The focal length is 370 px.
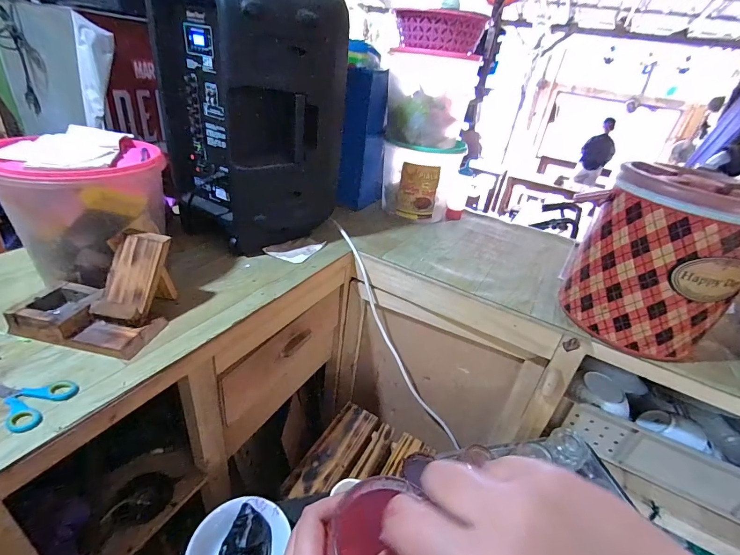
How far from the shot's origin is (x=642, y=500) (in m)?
0.827

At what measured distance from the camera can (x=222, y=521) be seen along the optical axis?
2.004 feet

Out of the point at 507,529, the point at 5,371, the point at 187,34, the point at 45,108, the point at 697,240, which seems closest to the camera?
the point at 507,529

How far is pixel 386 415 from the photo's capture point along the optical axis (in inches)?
45.19

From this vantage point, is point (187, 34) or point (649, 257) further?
point (187, 34)

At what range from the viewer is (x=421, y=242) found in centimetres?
106.0

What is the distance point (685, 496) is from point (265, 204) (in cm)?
115.2

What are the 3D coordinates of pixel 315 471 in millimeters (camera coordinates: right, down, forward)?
(-129, 456, 863)

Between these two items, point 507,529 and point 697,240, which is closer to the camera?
point 507,529

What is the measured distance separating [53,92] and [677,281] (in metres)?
1.558

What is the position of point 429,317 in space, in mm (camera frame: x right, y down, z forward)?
(153, 101, 940)

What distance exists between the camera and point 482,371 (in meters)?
0.936

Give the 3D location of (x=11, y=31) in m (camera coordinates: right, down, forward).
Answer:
(-0.953, -0.654, 0.975)

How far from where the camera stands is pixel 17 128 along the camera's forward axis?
1.154 m

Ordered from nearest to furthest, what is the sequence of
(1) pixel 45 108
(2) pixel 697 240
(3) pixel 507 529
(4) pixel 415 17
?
(3) pixel 507 529, (2) pixel 697 240, (4) pixel 415 17, (1) pixel 45 108

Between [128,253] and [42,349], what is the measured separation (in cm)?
18.5

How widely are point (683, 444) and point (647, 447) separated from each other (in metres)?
0.066

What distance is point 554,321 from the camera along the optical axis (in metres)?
0.789

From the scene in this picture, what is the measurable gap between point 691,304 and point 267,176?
2.808 ft

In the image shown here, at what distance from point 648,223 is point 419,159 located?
2.265 ft

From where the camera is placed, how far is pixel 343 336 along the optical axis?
3.571 ft

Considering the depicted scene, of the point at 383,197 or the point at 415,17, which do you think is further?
the point at 383,197

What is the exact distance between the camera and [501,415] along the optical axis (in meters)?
0.935
